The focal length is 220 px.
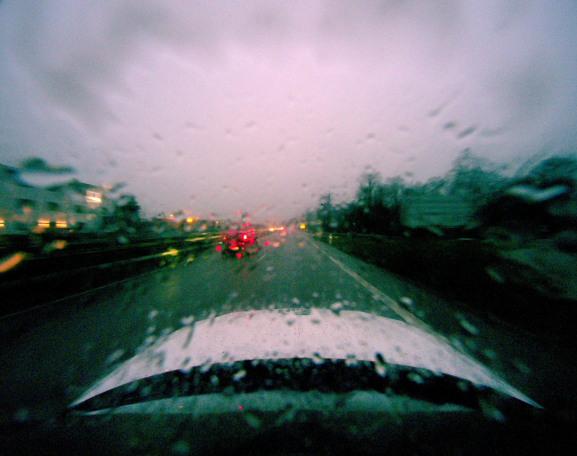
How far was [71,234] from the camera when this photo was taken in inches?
1055

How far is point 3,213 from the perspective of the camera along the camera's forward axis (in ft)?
88.1

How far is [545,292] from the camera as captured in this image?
3.17 meters

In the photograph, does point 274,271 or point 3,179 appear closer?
point 274,271

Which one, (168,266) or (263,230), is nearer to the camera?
(168,266)

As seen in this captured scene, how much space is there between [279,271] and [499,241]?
19.1 feet

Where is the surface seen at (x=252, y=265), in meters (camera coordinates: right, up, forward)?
(-1.66, -1.59, 9.02)

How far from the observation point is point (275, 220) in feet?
223

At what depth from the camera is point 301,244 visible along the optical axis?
109 feet

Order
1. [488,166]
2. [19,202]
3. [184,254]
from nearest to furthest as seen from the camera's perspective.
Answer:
[488,166] → [184,254] → [19,202]

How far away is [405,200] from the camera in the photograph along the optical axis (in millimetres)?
9876

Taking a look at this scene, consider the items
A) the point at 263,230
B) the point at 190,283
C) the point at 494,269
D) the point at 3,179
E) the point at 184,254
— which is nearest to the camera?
the point at 494,269

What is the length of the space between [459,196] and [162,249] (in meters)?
13.8

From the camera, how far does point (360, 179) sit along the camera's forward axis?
10.5 metres

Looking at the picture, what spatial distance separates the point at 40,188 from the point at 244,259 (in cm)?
4015

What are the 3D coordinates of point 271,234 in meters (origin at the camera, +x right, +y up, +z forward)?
(-6.50, -2.47, 67.72)

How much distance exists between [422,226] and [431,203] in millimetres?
1131

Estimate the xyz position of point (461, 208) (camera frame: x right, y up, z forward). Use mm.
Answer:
(7426, 792, 9474)

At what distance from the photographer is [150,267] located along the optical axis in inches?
349

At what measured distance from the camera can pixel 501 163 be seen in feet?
28.8

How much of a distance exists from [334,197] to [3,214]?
42.7 meters

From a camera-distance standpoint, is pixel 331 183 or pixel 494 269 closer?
pixel 494 269

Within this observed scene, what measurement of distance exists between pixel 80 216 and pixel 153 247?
1561 inches
